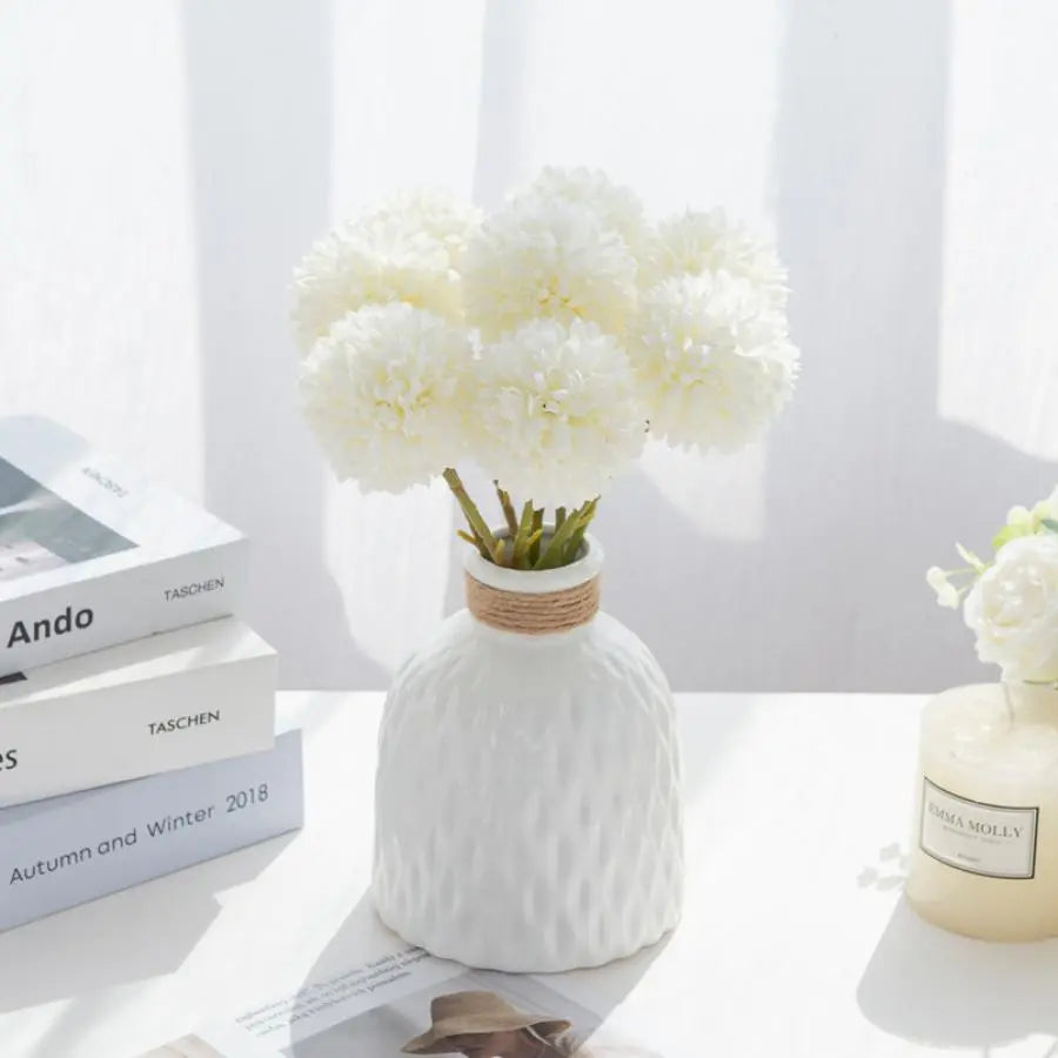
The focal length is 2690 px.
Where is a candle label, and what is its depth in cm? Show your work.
Pixel: (978, 834)
Opposite edges: (922, 812), (1035, 856)
Apparent size = √((1035 − 922)² + (856 − 812)²) = 121 px
Physical size ≈ 4.0 cm
Distance from the camera = focal length × physical size ÷ apparent size = 2690 × 4.0 ÷ 121 = 88.9 cm
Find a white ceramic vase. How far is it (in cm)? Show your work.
Pixel: (529, 788)
Opposite edges: (526, 971), (536, 573)
Apparent size = √((536 − 526)² + (971 − 573)²) = 398 px
Physical size ≈ 12.9 cm
Distance from the camera = focal length × physical size ÷ apparent size = 2690 × 12.9 ÷ 398 = 87.2 cm
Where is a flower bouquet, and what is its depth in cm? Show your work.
Pixel: (535, 640)
Opposite edges: (523, 969), (547, 169)
Apparent size = √((547 − 523)² + (969 − 169)²) = 800 px
Physical size ≈ 25.4 cm
Distance from the camera = focal length × physical size ÷ apparent size = 2690 × 25.4 ÷ 800 = 85.4 cm
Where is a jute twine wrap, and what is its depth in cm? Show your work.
Pixel: (533, 607)
Opposite edges: (467, 605), (597, 608)
Apparent size = √((597 − 467)² + (608 − 605)²) = 130 px
Physical size ≈ 4.2 cm
Distance from the camera = focal length × physical size ÷ apparent size = 2690 × 4.2 ÷ 130 = 86.9 cm
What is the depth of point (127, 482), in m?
0.989
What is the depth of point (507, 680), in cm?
85.9
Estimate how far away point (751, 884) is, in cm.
94.4
